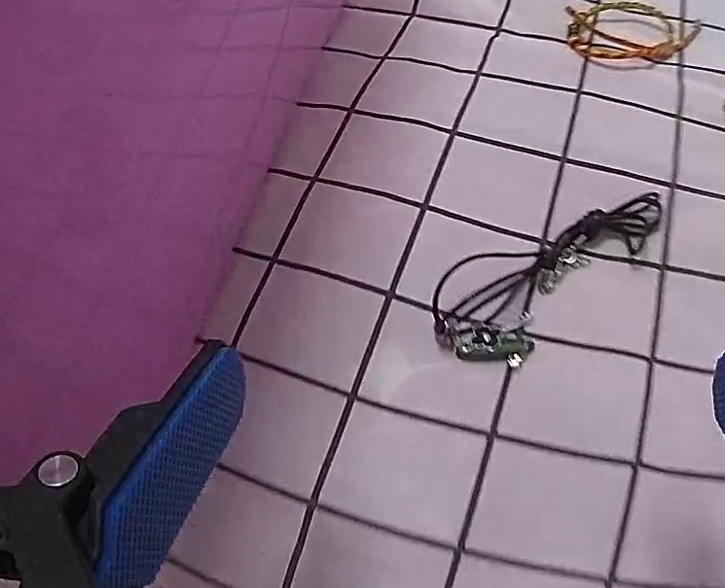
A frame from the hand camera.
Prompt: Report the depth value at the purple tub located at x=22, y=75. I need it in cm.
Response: 10cm or so.

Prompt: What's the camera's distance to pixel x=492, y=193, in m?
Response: The depth is 0.23m.

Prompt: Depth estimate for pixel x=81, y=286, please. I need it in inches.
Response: 6in or so.

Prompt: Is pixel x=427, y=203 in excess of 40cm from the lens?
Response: no

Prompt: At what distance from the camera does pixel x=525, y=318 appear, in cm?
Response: Approximately 20cm.

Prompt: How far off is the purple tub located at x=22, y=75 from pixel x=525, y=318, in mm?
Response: Roughly 171mm in a straight line.

